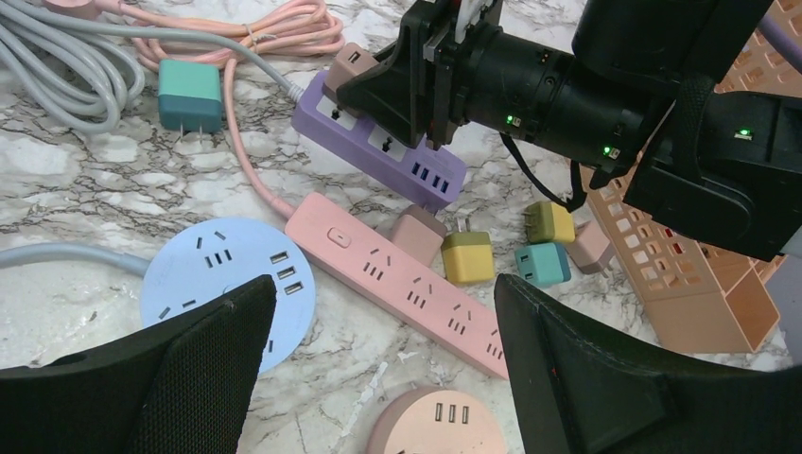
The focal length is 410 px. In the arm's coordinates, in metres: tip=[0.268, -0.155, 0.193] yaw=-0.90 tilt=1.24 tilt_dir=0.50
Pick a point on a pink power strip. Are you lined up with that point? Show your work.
Pink power strip: pixel (357, 255)
Spot straight below the gripper: (295, 325)
Gap right in the image ≈ 0.044 m
Gap up in the image ≈ 0.055 m
Image right, in the arm's axes = (cos(yaw), sin(yaw)) = (cos(-0.90), sin(-0.90)) = (0.622, -0.783)
Image up, in the arm's axes = (-sin(yaw), cos(yaw)) = (0.783, 0.622)
Move = gap right × image right + gap up × image up = 0.044 × (0.622, -0.783) + 0.055 × (0.783, 0.622) = (0.070, 0.000) m
Goal = tip + move = (0.268, -0.155) + (0.070, 0.000) = (0.338, -0.155) m
Distance to move = √(0.070² + 0.000²) = 0.070 m
Lined up (within 0.02 m)? 0.070 ≥ 0.02, so no
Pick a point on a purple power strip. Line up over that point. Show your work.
Purple power strip: pixel (422, 172)
Spot straight below the gripper: (295, 325)
Gap right in the image ≈ 0.098 m
Gap up in the image ≈ 0.135 m
Image right, in the arm's axes = (cos(yaw), sin(yaw)) = (cos(-0.90), sin(-0.90)) = (0.622, -0.783)
Image up, in the arm's axes = (-sin(yaw), cos(yaw)) = (0.783, 0.622)
Move = gap right × image right + gap up × image up = 0.098 × (0.622, -0.783) + 0.135 × (0.783, 0.622) = (0.167, 0.007) m
Goal = tip + move = (0.268, -0.155) + (0.167, 0.007) = (0.435, -0.148) m
Distance to move = √(0.167² + 0.007²) = 0.167 m
Already lined up (within 0.02 m)? 0.167 ≥ 0.02, so no
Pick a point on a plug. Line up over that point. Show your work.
Plug: pixel (190, 103)
Spot straight below the gripper: (295, 325)
Gap right in the image ≈ -0.087 m
Gap up in the image ≈ 0.153 m
Image right, in the arm's axes = (cos(yaw), sin(yaw)) = (cos(-0.90), sin(-0.90)) = (0.622, -0.783)
Image up, in the arm's axes = (-sin(yaw), cos(yaw)) = (0.783, 0.622)
Move = gap right × image right + gap up × image up = -0.087 × (0.622, -0.783) + 0.153 × (0.783, 0.622) = (0.066, 0.163) m
Goal = tip + move = (0.268, -0.155) + (0.066, 0.163) = (0.334, 0.008) m
Distance to move = √(0.066² + 0.163²) = 0.176 m
Already lined up (within 0.02 m)? 0.176 ≥ 0.02, so no
